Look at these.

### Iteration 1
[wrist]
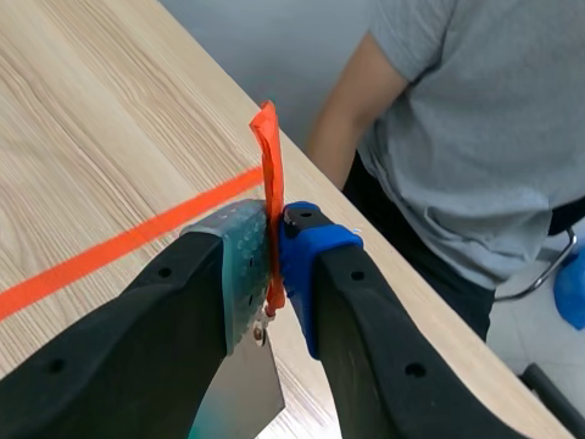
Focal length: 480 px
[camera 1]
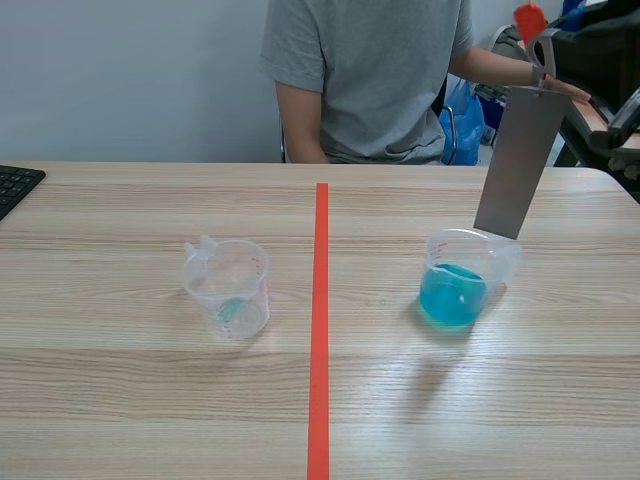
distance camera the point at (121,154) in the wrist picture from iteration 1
Judging by eye, the point at (121,154) in the wrist picture from iteration 1 is 48.7cm from the camera.
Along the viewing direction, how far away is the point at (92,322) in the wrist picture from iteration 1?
The camera is separated from the point at (92,322) in the wrist picture from iteration 1 by 7.5cm.

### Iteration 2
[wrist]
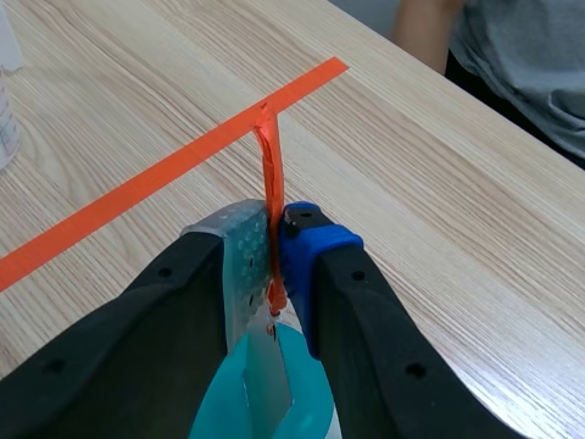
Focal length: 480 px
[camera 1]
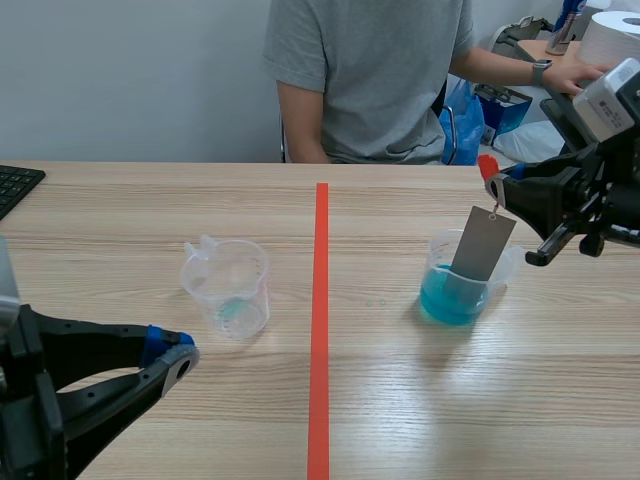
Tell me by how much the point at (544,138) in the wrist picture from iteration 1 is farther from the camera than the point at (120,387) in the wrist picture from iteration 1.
The additional distance from the camera to the point at (544,138) in the wrist picture from iteration 1, beyond the point at (120,387) in the wrist picture from iteration 1, is 57.5cm.
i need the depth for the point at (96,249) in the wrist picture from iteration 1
Looking through the camera, the point at (96,249) in the wrist picture from iteration 1 is about 42.3cm away.
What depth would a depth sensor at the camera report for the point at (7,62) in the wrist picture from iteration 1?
The estimated depth of the point at (7,62) in the wrist picture from iteration 1 from the camera is 49.8cm.
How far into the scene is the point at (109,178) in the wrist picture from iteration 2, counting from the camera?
From the lens, the point at (109,178) in the wrist picture from iteration 2 is about 34.0cm away.
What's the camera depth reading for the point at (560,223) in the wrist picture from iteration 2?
The camera is separated from the point at (560,223) in the wrist picture from iteration 2 by 35.7cm.
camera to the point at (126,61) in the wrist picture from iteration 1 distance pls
The point at (126,61) in the wrist picture from iteration 1 sits 55.9cm from the camera.
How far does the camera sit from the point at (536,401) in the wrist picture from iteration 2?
The camera depth at the point at (536,401) in the wrist picture from iteration 2 is 28.1cm.
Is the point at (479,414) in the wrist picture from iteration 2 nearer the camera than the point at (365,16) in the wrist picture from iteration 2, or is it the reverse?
Between the point at (479,414) in the wrist picture from iteration 2 and the point at (365,16) in the wrist picture from iteration 2, the one more in the foreground is the point at (479,414) in the wrist picture from iteration 2.
